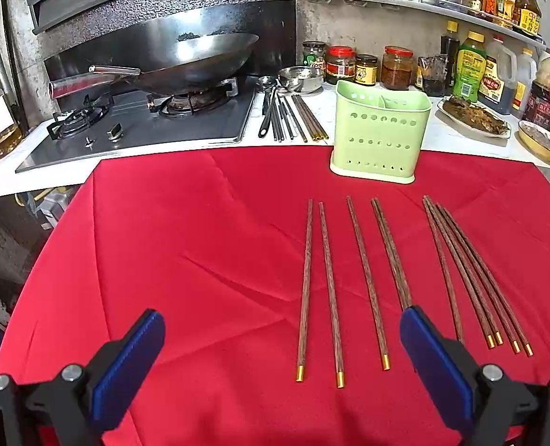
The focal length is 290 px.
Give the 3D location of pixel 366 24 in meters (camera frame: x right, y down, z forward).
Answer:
(0.264, -0.586, 0.682)

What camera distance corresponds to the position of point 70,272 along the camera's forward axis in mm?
341

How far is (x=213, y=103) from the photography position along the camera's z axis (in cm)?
66.3

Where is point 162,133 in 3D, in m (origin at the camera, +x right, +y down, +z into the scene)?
(-0.246, -0.196, 0.586)

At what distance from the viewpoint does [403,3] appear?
1.713 ft

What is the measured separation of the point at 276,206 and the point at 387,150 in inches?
7.34

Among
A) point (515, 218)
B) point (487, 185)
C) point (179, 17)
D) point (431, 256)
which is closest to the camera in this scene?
point (431, 256)

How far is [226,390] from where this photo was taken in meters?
0.239

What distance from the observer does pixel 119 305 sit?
30.7 centimetres

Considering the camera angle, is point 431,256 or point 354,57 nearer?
point 431,256

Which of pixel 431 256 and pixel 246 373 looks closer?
pixel 246 373

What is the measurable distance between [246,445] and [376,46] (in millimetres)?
961

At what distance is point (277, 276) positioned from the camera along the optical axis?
0.329m

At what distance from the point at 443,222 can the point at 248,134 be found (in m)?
0.399

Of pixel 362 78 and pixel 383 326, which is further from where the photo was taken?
pixel 362 78

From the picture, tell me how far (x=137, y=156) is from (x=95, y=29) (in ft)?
2.041

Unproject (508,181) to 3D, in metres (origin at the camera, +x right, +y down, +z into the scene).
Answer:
(0.456, -0.086, 0.433)

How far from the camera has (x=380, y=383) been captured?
233mm

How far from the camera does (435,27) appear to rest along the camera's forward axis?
2.113ft

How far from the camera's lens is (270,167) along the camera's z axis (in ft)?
1.567

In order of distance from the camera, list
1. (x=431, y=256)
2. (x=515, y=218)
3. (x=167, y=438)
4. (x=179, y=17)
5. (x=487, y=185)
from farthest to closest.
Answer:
1. (x=179, y=17)
2. (x=487, y=185)
3. (x=515, y=218)
4. (x=431, y=256)
5. (x=167, y=438)

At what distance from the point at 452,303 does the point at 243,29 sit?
33.36 inches

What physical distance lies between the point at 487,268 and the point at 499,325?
3.22 inches
